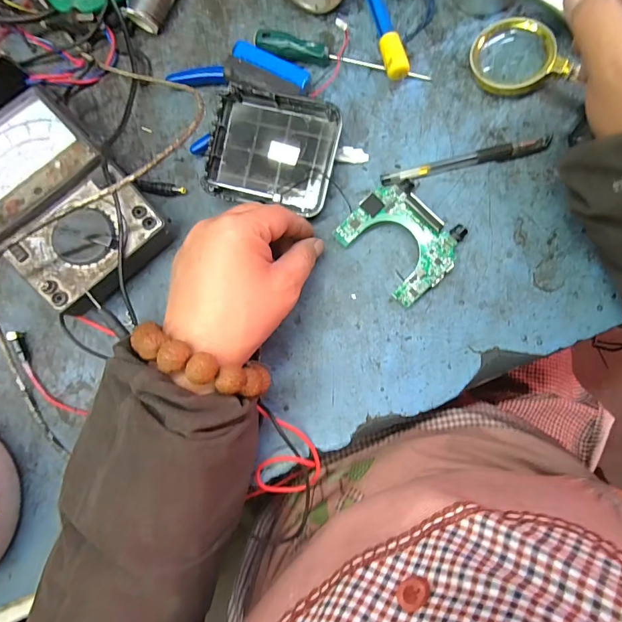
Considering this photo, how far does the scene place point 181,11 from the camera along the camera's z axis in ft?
1.268

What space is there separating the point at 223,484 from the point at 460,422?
0.220m

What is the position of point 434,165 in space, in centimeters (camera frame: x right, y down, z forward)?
(11.0, -12.8, 32.7)

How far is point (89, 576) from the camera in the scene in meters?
0.260

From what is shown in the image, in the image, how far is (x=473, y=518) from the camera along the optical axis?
0.205m

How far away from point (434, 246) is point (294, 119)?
0.166 m

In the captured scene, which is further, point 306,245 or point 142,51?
point 142,51

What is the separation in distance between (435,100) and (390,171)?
0.078 meters

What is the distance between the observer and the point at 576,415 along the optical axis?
47.9 centimetres

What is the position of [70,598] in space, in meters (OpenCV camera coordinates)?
(-0.144, 0.174, 0.264)

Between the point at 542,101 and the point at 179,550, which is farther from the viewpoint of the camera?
the point at 542,101

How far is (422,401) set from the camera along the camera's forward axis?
30.8cm

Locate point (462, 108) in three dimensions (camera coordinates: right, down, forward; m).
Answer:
(0.137, -0.181, 0.327)

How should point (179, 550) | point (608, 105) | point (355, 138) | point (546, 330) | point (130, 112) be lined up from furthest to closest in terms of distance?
point (130, 112), point (355, 138), point (546, 330), point (179, 550), point (608, 105)

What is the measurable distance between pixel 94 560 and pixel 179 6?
468mm

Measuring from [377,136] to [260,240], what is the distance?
16.4cm

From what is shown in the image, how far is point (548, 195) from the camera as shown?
31.0 cm

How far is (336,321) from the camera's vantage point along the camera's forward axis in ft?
1.086

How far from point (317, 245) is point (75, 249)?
0.623ft

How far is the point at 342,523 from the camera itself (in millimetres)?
248

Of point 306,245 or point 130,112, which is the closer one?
point 306,245

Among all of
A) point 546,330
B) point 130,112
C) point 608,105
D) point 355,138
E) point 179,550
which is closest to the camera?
point 608,105

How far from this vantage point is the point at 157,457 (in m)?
0.236
